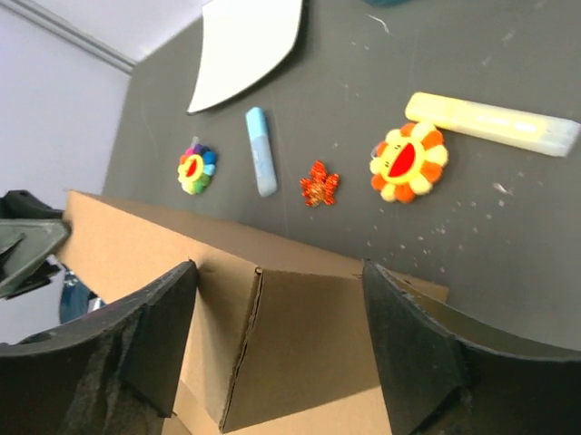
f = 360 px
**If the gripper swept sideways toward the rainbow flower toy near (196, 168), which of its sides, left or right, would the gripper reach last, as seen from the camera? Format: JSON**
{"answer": "left"}

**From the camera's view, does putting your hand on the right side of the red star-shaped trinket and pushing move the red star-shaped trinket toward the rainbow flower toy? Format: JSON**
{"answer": "yes"}

